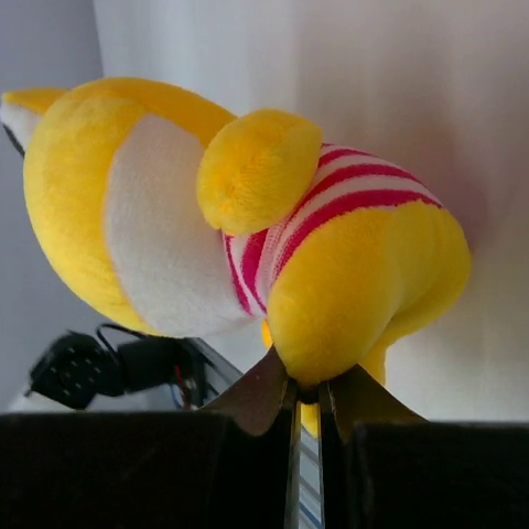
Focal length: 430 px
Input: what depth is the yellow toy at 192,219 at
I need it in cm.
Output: 12.6cm
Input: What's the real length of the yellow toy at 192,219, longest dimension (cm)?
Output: 13.6cm
